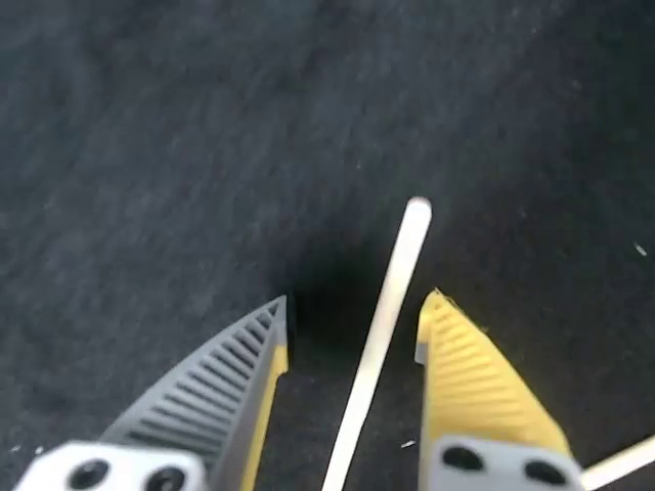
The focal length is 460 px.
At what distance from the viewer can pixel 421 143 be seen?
102 millimetres

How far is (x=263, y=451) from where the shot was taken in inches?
5.44

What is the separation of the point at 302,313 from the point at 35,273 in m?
0.066

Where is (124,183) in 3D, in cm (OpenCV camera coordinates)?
(-4.3, -1.3, 10.5)

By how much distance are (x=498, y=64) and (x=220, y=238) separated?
2.81 inches

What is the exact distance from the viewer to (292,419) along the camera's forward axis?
13.3 cm

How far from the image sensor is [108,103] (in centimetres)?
9.9

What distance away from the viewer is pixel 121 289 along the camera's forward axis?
0.116m

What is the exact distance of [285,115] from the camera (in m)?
0.099

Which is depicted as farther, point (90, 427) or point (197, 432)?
point (90, 427)

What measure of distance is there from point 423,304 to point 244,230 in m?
0.048

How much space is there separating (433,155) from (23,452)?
145mm

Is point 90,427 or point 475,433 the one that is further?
point 90,427

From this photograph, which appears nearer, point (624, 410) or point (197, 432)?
point (197, 432)

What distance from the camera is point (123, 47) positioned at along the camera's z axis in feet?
0.310

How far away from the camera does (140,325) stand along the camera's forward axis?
12.1 centimetres

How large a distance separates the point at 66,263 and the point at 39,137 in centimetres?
3.0

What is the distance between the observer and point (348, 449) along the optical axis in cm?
13.7

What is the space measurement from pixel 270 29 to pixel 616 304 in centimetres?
10.5

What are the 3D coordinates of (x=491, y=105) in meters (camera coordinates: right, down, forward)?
(0.037, -0.028, 0.098)

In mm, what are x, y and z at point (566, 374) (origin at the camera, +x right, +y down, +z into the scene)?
(68, 37, 126)
